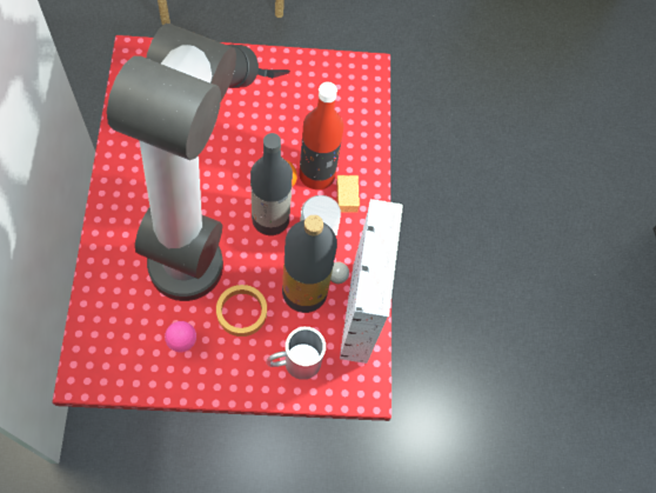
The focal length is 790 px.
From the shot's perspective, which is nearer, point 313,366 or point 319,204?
point 313,366

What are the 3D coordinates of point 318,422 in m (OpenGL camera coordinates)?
(-0.027, -0.474, -2.139)

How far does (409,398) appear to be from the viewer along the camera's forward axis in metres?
2.185

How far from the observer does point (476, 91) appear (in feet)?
8.558

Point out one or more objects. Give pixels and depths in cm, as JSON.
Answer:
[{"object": "box", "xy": [348, 193], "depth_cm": 159.2}, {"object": "ball", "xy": [180, 337], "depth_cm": 142.4}, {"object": "bottle", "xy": [270, 188], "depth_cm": 140.0}]

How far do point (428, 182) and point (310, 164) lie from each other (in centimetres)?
98.6

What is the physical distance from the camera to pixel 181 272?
144.9 centimetres

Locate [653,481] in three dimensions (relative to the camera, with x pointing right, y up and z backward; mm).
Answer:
(873, -632, -2143)

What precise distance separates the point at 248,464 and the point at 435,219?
90.3 centimetres

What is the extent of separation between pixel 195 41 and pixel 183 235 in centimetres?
32.0

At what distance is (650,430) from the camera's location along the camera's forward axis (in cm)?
219.9

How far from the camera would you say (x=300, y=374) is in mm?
1434

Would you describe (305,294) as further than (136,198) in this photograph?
No

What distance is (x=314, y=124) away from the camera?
1.434m

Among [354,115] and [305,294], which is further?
[354,115]

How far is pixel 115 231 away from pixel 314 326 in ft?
1.423

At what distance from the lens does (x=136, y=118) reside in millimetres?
1047

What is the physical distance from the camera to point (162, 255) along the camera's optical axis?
4.500 feet
